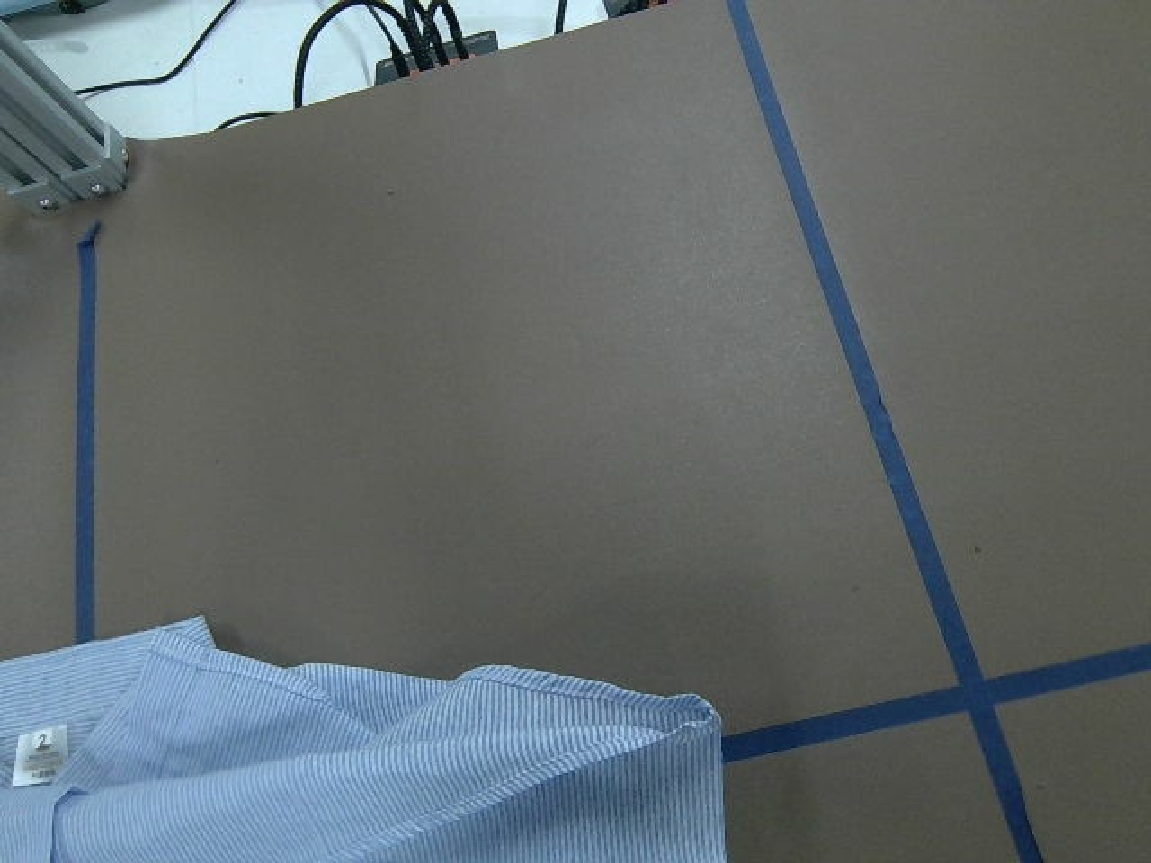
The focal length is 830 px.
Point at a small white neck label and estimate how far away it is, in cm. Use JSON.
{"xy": [42, 750], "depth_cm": 39.0}
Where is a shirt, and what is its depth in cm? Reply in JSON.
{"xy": [209, 754], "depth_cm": 37.5}
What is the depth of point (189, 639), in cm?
39.5
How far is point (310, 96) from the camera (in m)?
0.64
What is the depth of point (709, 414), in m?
0.40
